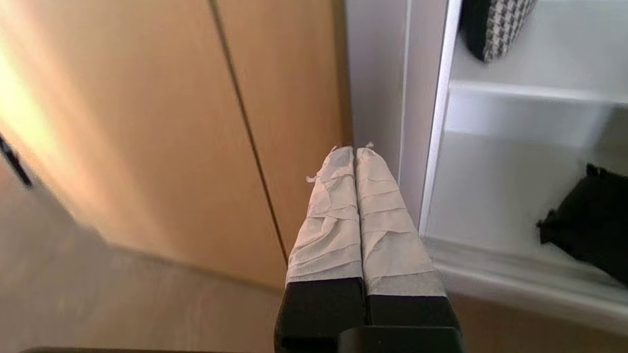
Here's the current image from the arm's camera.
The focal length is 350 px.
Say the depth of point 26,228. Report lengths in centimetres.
123.4
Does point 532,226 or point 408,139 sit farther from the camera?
point 532,226
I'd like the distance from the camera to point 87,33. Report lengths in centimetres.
55.0
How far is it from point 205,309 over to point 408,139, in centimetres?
68.2
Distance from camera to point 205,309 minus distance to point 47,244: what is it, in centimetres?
-24.1
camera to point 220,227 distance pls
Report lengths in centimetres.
82.1
